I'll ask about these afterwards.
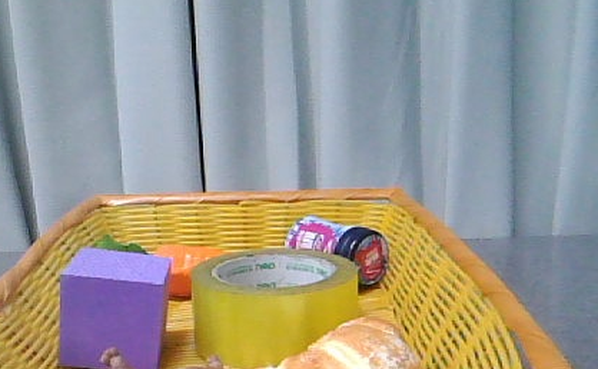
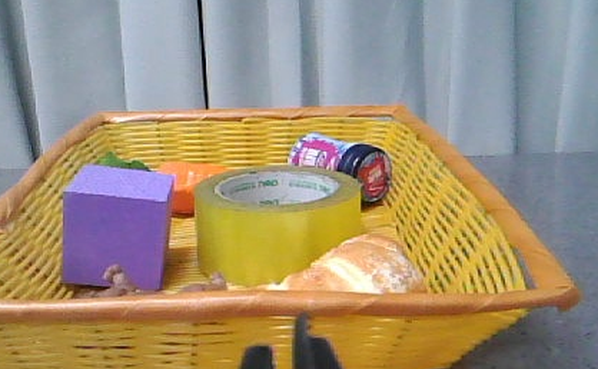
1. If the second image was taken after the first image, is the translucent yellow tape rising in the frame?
Yes.
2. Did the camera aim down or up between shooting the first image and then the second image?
Down.
